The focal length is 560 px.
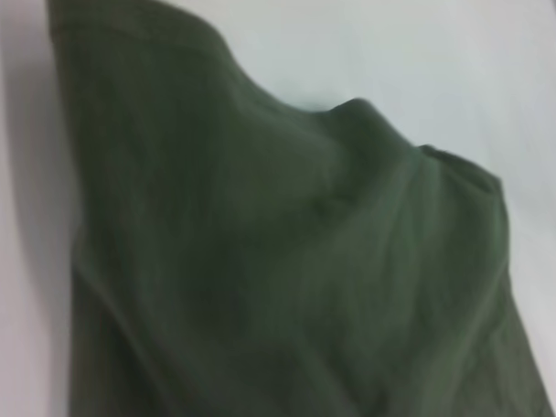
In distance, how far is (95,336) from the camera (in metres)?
0.170

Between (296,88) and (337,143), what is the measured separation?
5.8 cm

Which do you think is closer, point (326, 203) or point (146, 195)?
point (146, 195)

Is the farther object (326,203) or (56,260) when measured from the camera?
(326,203)

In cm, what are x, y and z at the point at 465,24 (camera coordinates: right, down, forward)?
(16.8, -16.6, 50.9)

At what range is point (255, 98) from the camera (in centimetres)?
22.2

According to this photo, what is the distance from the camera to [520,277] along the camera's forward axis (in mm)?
433

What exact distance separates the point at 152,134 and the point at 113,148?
1.4cm

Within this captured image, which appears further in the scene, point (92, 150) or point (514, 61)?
point (514, 61)

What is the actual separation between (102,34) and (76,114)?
0.088 feet

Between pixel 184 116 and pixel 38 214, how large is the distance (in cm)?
5.6

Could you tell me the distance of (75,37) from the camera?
171mm

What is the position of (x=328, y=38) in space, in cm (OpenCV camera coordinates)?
(3.0, -10.1, 33.5)

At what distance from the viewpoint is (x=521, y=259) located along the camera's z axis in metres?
0.445

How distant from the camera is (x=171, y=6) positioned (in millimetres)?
192

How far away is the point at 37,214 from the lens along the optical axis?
176 millimetres

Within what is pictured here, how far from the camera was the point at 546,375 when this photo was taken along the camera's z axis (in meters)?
0.412
